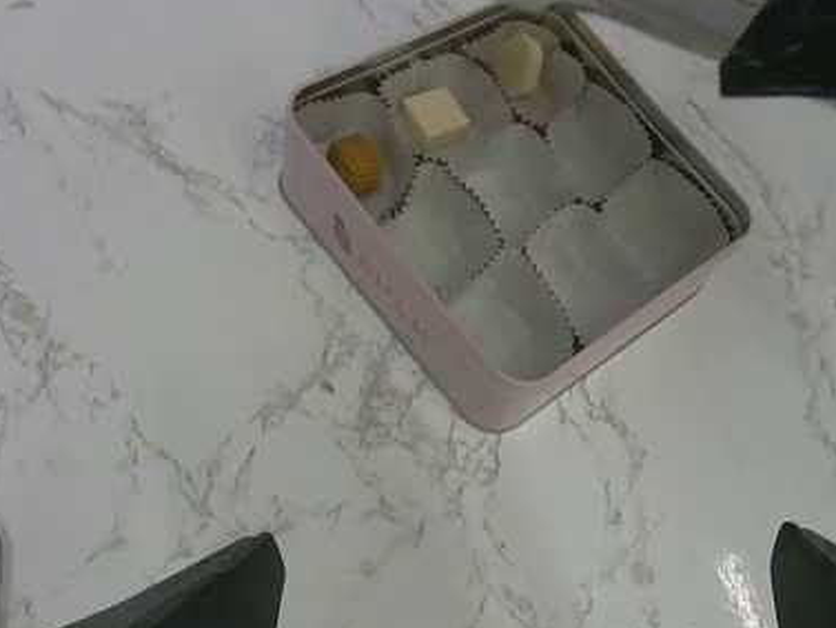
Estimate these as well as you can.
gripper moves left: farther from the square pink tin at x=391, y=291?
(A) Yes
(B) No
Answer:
(B)
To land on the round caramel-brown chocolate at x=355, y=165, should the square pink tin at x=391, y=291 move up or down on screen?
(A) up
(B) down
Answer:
(A)
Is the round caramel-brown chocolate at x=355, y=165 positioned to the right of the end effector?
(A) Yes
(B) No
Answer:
(B)
